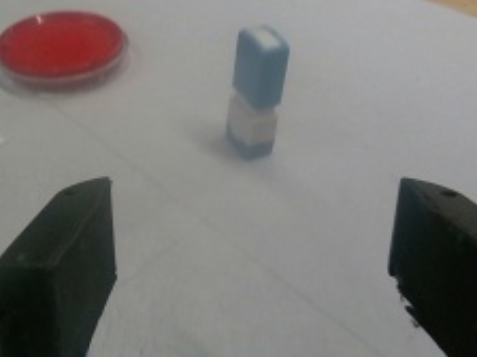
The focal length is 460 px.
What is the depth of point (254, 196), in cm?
21.2
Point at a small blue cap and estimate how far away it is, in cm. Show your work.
Pixel: (260, 54)
Edge pixels: (256, 107), (265, 27)
Span in pixels = sqrt((265 - 256)**2 + (107 - 27)**2) = 81 px
Real span ~ 3.4 cm
Depth = focal length * real span / span in pixels = 460 * 3.4 / 81 = 19.3 cm
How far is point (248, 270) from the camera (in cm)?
18.3
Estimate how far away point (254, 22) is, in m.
0.34
